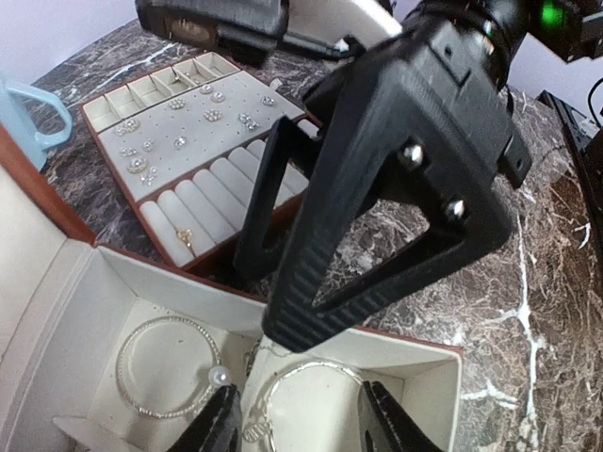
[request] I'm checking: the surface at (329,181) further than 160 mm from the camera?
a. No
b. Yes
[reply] a
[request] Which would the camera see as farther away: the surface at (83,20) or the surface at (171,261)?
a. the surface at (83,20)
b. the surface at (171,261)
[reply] a
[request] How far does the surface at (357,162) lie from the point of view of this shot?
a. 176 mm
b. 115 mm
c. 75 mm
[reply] c
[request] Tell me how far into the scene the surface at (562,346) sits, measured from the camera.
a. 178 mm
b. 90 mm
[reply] a
